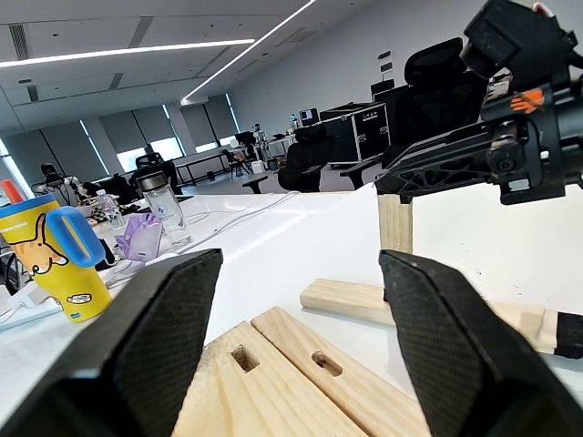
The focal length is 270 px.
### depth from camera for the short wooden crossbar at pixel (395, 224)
Roughly 0.194 m.

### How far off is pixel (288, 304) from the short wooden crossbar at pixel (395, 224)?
Approximately 0.189 m.

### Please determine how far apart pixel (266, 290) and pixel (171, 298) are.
It comes to 0.321 m.

